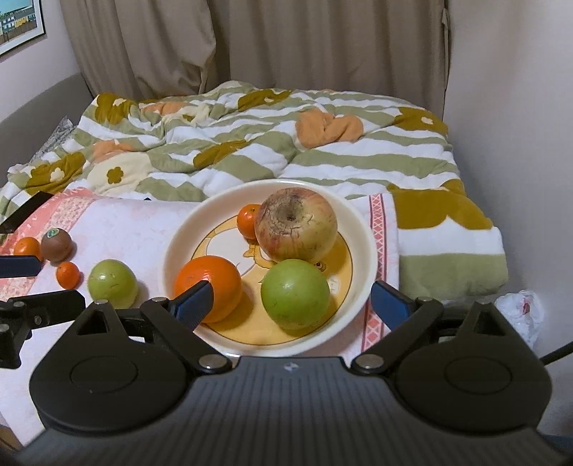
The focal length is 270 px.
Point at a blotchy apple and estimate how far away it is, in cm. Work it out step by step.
Position in the image: (295, 222)
Edge pixels: (254, 224), (337, 224)
Size in the image = 337 − 254 = 83 px
True size ≈ 7.0 cm
Depth = focal length × true size ÷ size in the image = 270 × 7.0 ÷ 83 = 22.8 cm
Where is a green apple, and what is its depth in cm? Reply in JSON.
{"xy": [295, 291], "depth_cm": 18.3}
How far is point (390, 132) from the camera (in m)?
0.782
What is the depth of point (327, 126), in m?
0.799
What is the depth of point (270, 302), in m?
0.188
